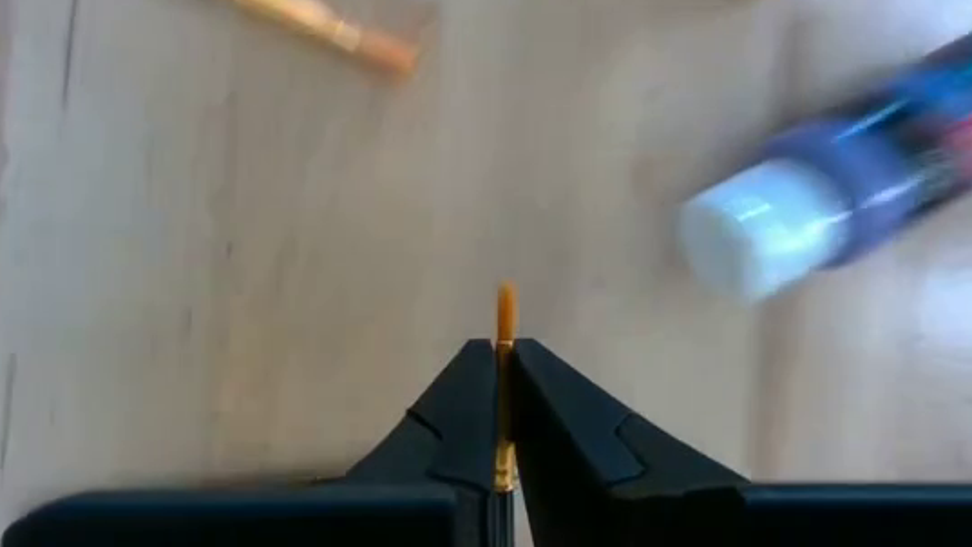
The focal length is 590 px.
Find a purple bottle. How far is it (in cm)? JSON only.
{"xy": [853, 172], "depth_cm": 12.0}
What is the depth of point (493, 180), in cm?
13.9
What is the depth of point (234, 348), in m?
0.130
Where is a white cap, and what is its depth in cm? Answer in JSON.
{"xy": [761, 225], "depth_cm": 12.1}
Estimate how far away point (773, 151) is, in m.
0.128
